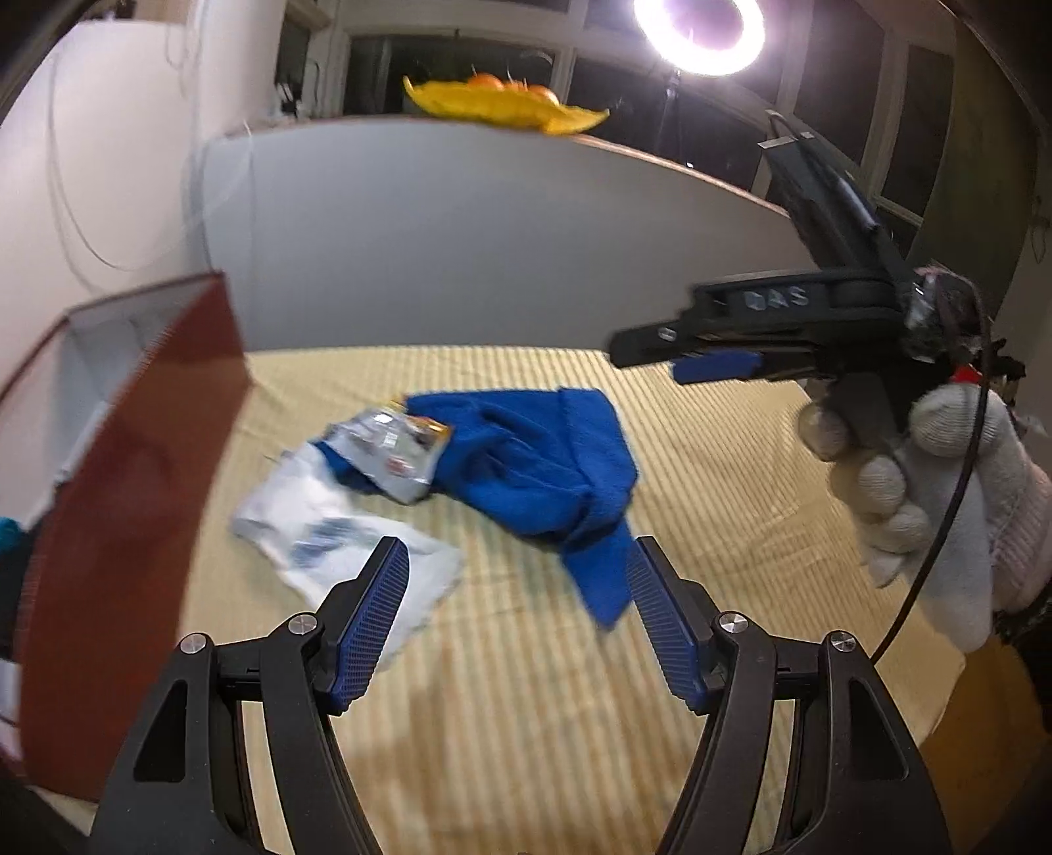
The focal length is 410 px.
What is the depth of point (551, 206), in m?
0.52
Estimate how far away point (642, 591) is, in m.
0.10
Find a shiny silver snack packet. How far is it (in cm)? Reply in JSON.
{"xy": [394, 453], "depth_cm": 22.3}
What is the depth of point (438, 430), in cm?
23.8
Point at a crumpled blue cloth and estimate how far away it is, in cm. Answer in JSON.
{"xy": [545, 460], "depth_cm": 24.4}
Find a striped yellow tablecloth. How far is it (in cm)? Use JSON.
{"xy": [526, 723], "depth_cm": 15.0}
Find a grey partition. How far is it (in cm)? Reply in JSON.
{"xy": [494, 250], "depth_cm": 54.8}
